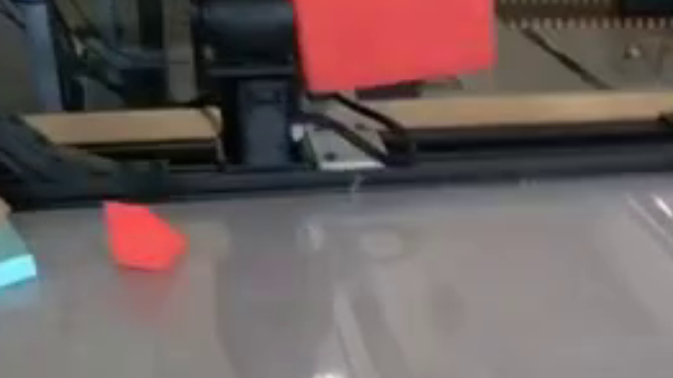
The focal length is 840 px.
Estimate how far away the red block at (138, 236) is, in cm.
47.8
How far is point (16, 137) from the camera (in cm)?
52.4
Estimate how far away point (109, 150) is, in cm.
60.5
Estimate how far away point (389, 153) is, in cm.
59.6
